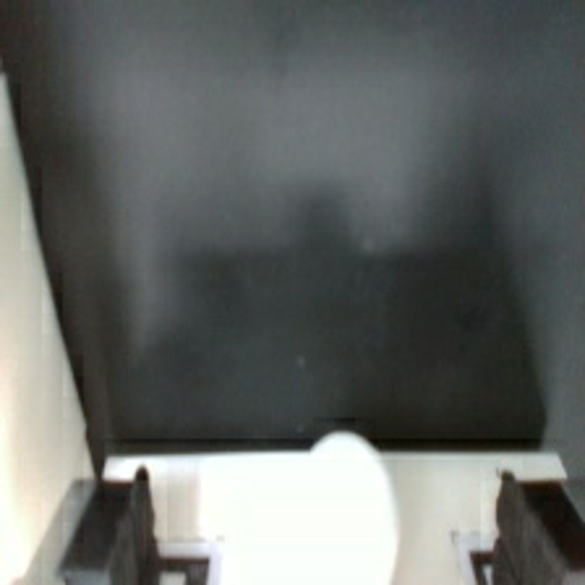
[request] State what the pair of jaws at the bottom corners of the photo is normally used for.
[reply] Gripping and holding objects
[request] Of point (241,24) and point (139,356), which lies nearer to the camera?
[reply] point (241,24)
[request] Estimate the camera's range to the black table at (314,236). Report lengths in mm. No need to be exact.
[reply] 87 mm
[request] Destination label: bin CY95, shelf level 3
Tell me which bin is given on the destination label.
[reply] CY95
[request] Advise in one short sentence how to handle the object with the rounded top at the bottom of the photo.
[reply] Grip it gently from both sides and keep it steady while moving it.
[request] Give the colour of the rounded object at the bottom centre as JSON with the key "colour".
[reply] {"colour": "white"}
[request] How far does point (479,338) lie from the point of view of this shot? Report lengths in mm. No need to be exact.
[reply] 96 mm
